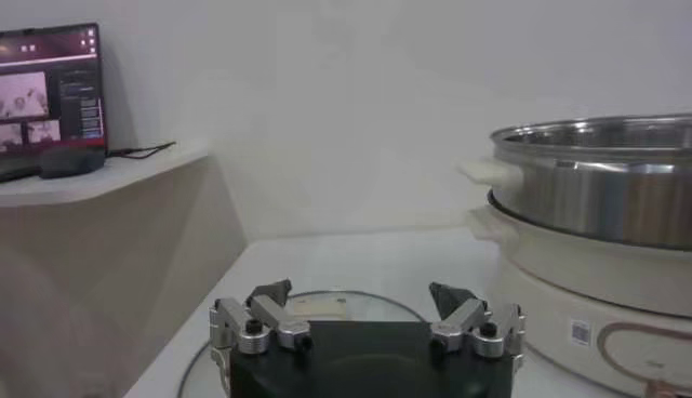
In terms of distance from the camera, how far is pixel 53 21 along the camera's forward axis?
0.705 meters

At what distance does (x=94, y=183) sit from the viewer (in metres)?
0.442

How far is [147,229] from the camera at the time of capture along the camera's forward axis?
2.627 feet

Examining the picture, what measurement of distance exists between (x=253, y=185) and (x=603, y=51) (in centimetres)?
71.1

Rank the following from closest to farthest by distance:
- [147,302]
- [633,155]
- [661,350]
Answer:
1. [633,155]
2. [661,350]
3. [147,302]

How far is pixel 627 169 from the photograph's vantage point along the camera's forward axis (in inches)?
10.19

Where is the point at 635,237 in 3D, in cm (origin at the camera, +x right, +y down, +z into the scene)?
(21.8, 2.8, 26.7)

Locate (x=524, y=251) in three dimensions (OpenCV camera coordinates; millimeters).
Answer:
(177, 51, 353)

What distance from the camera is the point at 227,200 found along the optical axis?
2.525ft

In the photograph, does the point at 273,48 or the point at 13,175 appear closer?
the point at 13,175

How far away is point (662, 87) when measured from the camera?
63.5cm

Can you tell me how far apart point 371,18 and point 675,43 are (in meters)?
0.532

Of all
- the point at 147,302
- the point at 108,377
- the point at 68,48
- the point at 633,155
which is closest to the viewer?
the point at 633,155

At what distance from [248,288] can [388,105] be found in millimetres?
423

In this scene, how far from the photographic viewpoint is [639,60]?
2.058 ft

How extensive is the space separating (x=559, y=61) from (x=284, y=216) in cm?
61.0

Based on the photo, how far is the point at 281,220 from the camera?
30.38 inches

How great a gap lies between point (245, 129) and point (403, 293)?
0.455 meters

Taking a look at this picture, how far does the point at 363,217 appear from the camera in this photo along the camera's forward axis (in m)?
0.754

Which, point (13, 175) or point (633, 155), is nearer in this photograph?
point (633, 155)

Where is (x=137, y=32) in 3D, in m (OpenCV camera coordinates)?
(-0.415, -0.331, 0.695)

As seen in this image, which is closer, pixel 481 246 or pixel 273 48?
pixel 481 246

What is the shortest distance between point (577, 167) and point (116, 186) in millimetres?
527
